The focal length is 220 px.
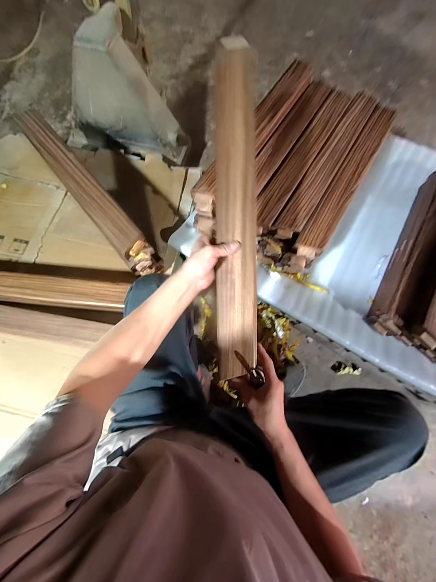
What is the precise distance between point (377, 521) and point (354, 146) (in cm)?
125.3

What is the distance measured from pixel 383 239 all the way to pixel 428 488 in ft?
2.894

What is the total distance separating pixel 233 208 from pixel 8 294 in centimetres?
71.6

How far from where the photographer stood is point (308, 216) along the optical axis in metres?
0.642

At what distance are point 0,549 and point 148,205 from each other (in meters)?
0.906

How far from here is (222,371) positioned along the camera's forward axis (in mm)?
445

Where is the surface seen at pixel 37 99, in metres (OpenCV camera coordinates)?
(-1.074, -1.137, 1.306)

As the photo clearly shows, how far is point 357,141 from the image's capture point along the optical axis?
0.727 metres

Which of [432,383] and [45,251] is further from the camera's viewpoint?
[45,251]

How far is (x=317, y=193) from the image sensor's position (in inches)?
26.01

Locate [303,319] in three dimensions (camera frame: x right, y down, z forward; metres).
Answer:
(0.283, 0.095, 0.725)

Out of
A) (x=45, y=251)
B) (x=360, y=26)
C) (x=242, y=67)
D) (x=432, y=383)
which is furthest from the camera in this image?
(x=360, y=26)

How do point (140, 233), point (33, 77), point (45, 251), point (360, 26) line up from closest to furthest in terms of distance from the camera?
point (140, 233) < point (45, 251) < point (33, 77) < point (360, 26)

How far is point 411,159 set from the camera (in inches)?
38.04

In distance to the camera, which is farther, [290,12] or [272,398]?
[290,12]

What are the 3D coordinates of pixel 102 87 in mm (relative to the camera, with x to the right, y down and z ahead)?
(-436, -768, 830)

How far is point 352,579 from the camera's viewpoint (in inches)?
11.45

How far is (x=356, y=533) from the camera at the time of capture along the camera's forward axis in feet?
2.378

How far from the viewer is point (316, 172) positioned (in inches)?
26.86

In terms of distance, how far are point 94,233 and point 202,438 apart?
31.25 inches

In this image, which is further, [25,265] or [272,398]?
[25,265]

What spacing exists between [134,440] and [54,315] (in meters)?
0.471

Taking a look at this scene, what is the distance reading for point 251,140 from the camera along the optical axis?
42.4 cm
